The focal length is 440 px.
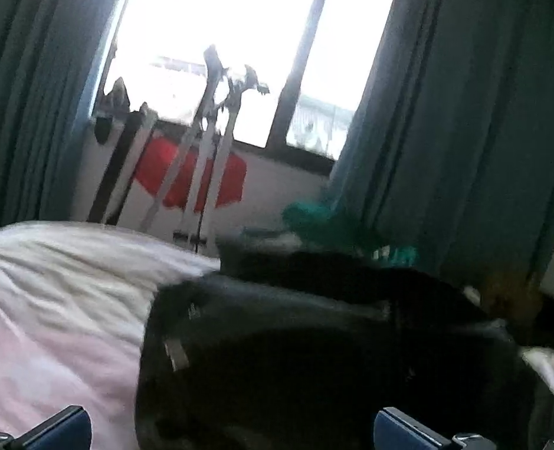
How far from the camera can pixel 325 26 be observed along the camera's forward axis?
2.063 meters

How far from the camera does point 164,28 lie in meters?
1.982

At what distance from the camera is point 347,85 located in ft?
6.941

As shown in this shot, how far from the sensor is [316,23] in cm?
205.0

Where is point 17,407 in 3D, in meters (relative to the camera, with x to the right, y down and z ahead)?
(-0.186, 0.125, 0.255)

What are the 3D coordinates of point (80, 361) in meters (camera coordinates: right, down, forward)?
(-0.176, 0.118, 0.352)

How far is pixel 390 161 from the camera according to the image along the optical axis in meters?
1.918

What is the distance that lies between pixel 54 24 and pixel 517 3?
228.6cm

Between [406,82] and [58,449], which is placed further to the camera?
[406,82]

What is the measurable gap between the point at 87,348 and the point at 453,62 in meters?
2.042

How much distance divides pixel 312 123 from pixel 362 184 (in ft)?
1.394

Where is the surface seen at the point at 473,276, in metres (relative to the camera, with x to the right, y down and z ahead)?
(0.986, 0.223, 2.034)

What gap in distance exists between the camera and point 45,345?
13.90 inches

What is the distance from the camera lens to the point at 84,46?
1.705 m

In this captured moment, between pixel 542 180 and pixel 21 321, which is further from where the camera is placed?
pixel 542 180

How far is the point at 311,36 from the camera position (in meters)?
2.055

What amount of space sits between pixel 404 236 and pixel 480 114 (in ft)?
2.412

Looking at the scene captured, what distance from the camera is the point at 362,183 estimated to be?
1.925 meters

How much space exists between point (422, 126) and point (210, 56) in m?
1.053

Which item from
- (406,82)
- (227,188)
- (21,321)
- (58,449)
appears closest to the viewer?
(58,449)

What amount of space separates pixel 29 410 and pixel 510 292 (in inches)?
79.89

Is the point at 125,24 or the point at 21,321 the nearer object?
the point at 21,321

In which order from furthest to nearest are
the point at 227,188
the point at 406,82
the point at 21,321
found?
the point at 406,82 → the point at 227,188 → the point at 21,321
